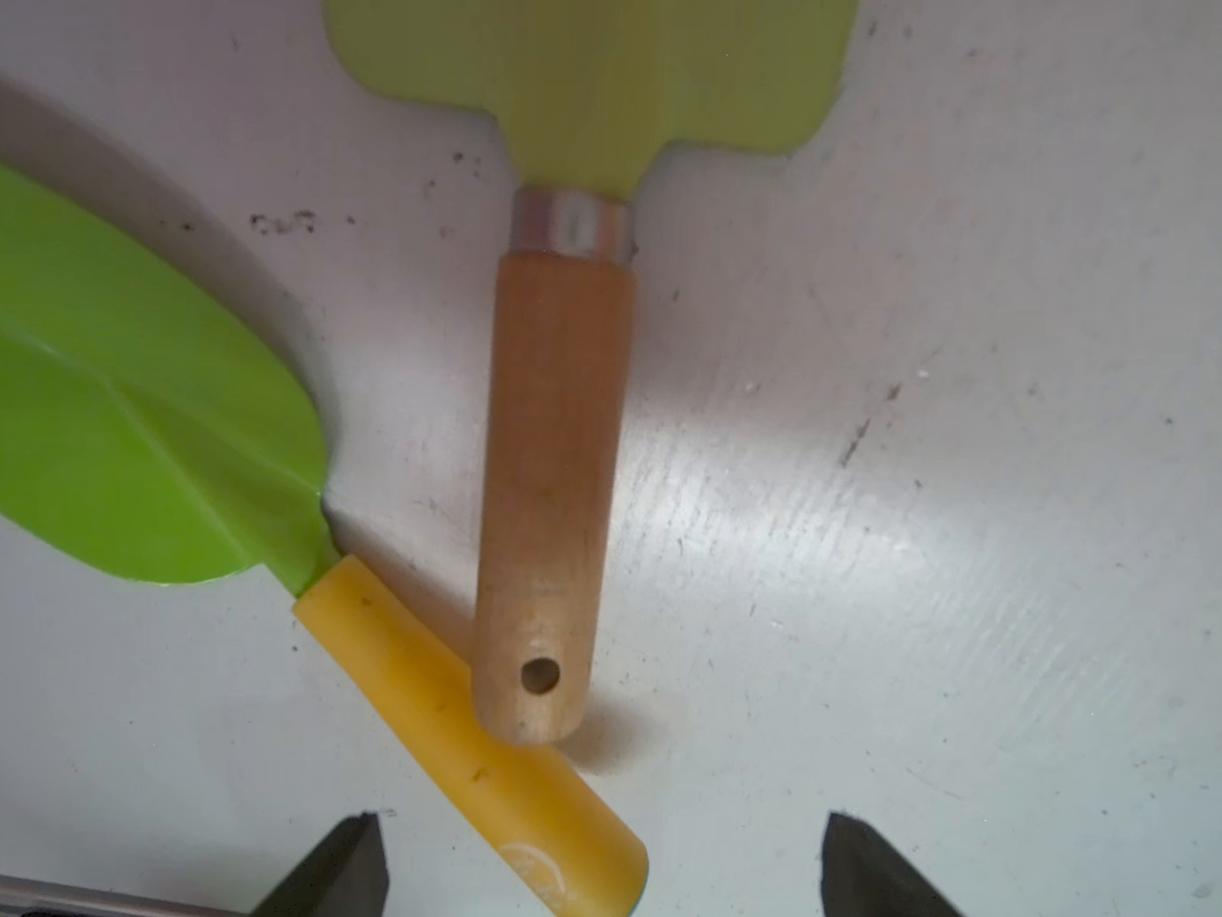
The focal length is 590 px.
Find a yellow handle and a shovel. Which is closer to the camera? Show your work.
Yellow handle: at (574, 852), depth ~ 13.4 cm
Shovel: at (69, 379), depth ~ 10.9 cm
Comparison: 10.9 < 13.4
Closer to the camera: shovel
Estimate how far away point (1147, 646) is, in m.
0.14
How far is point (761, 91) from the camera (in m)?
0.09
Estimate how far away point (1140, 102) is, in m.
0.09
